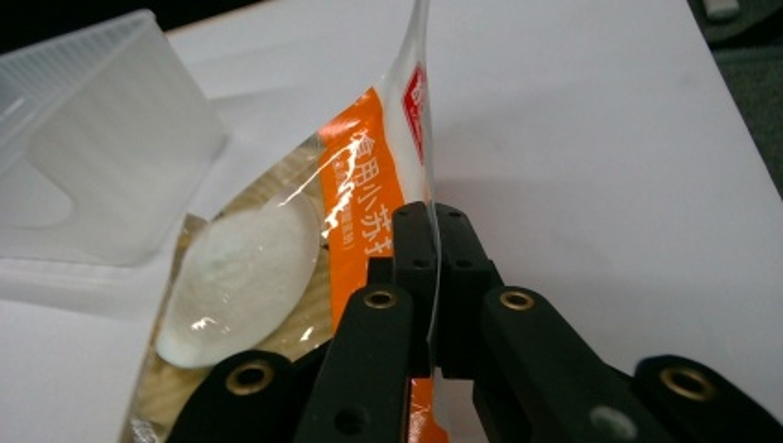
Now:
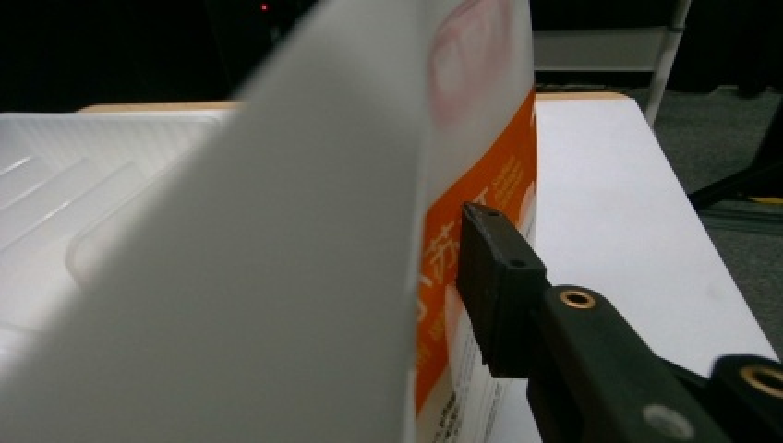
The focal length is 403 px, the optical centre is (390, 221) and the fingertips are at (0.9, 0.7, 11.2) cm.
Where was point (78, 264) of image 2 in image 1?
[42, 159]
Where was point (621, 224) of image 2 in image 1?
[592, 33]
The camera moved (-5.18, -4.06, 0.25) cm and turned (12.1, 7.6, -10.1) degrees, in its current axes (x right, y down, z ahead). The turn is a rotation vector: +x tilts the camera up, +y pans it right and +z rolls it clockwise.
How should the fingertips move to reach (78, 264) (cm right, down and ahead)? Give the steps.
In image 1: (42, 159)
Lens distortion: small
Without the rotation = (42, 159) rotated by (-12.1, -7.6, 10.1) degrees = (-40, 170)
Shift in x = -40 - 78 = -118 px
Pixels from centre = -40 - 390 = -430 px
Depth = (focal length × move right - pixels from centre × move ahead) / shift = (403 × (-5.18) - (-430) × 0.25) / (-118) = (-2087.54 - (-107.5)) / (-118) = -1980.04 / (-118) = 16.8 cm
Right of the camera ≈ -13.2 cm
Down from the camera ≈ 1.8 cm
Offset = (right, down, depth) - fingertips = (-13.2, 1.8, 16.8) - (0.9, 0.7, 11.2) = (-14.1, 1.1, 5.6) cm
If I closed now, would that point be between the fingertips? no
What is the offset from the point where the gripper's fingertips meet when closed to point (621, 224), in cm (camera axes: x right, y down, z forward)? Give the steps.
In image 1: (592, 33)
Lens distortion: small
Without the rotation = (592, 33) rotated by (-12.1, -7.6, 10.1) degrees = (538, 164)
Shift in x = 538 - 621 = -83 px
Pixels from centre = 538 - 390 = 148 px
Depth = (focal length × move right - pixels from centre × move ahead) / shift = (403 × (-5.18) - 148 × 0.25) / (-83) = (-2087.54 - 37) / (-83) = -2124.54 / (-83) = 25.6 cm
Right of the camera = (x - centre x) × depth / focal length = (621 - 390) × 25.6 / 403 = 14.7 cm
Down from the camera = (y - centre y) × depth / focal length = (224 - 221) × 25.6 / 403 = 0.2 cm
Offset = (right, down, depth) - fingertips = (14.7, 0.2, 25.6) - (0.9, 0.7, 11.2) = (13.8, -0.5, 14.4) cm
If I closed now, would that point be between the fingertips? no
